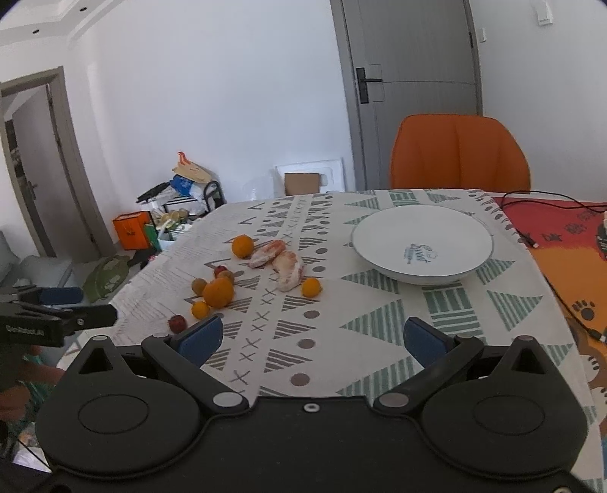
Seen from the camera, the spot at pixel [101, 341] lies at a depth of 0.072 m.
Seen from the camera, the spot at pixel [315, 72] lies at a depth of 1.527 m.
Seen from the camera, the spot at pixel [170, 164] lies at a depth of 2.023 m.
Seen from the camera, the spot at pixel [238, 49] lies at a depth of 1.495 m.
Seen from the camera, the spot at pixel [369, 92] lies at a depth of 1.532 m.
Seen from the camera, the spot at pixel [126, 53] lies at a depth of 1.527 m.
